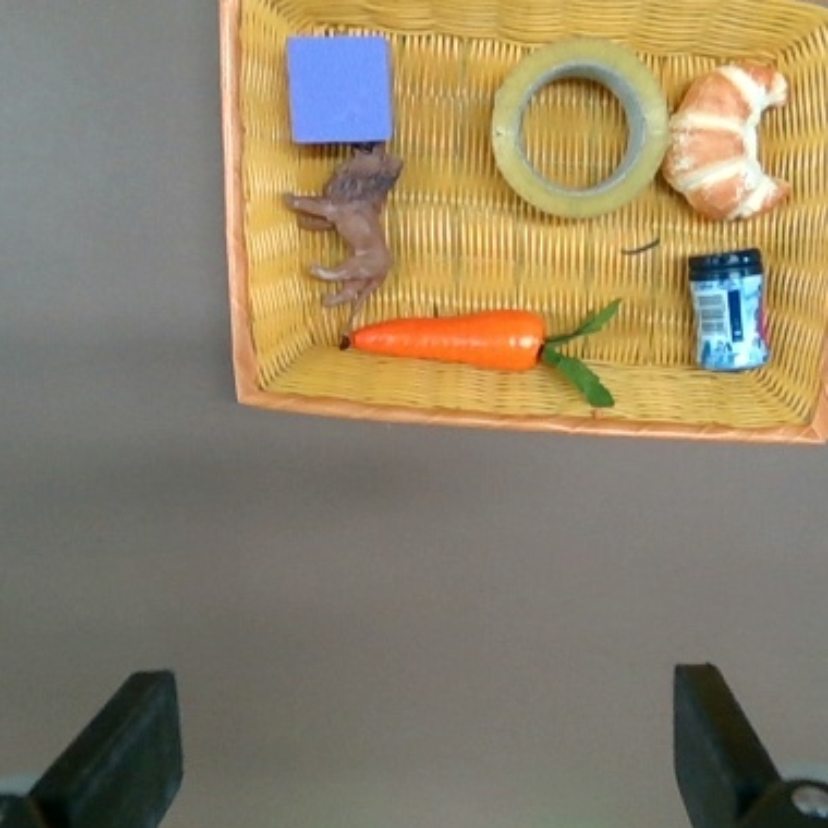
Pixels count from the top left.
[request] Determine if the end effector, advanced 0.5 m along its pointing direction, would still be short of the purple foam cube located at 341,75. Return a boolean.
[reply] False
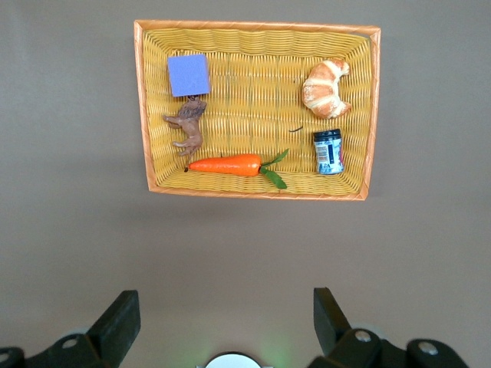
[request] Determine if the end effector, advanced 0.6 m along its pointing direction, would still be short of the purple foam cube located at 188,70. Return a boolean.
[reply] False
